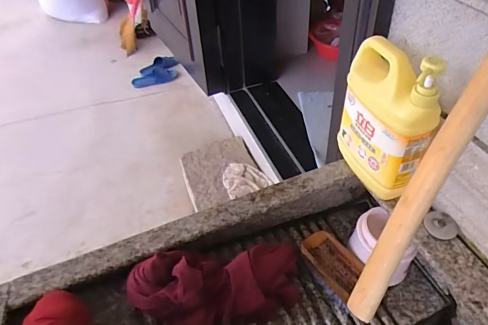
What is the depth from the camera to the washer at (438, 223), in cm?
55.0
